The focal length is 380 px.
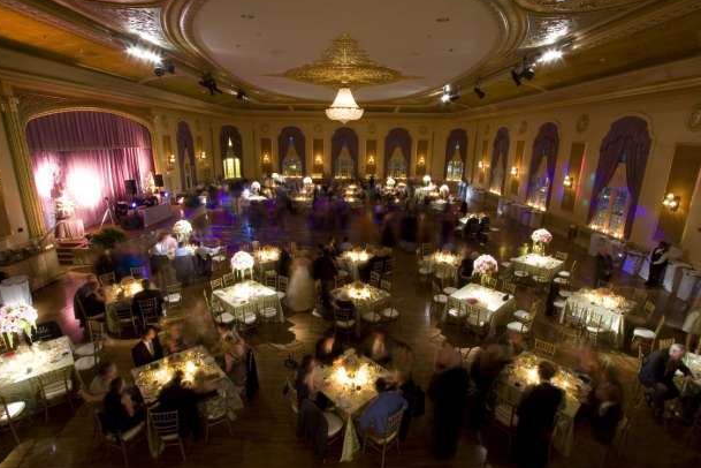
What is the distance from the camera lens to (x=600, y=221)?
1352 cm

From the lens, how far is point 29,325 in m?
6.26

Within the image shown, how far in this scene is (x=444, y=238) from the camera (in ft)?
47.3

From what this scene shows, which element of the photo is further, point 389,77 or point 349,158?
point 349,158

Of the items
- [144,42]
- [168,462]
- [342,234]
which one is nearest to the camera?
[168,462]

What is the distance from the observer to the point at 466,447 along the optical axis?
17.8 ft

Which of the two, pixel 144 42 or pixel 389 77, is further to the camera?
pixel 389 77

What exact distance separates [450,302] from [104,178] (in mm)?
14705

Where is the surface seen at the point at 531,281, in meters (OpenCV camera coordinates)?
(5.17, 1.37, 10.78)

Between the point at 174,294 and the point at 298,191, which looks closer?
the point at 174,294

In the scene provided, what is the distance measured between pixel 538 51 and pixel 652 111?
4.85 meters

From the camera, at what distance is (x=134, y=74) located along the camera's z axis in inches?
524

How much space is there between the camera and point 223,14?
669cm

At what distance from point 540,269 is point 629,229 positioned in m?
4.63

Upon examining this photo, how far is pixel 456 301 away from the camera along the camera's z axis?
8369mm

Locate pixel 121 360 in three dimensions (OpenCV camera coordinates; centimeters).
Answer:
(-442, 244, 744)

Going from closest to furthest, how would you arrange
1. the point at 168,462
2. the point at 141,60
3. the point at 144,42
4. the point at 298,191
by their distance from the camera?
1. the point at 168,462
2. the point at 144,42
3. the point at 141,60
4. the point at 298,191

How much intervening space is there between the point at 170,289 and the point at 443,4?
8.29m

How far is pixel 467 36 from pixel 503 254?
26.9ft

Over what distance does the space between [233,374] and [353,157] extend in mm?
23773

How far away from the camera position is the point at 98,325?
7045 mm

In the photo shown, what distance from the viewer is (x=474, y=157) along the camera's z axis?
2529cm

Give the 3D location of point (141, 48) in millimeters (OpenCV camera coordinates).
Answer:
(-4899, -4326, 8995)
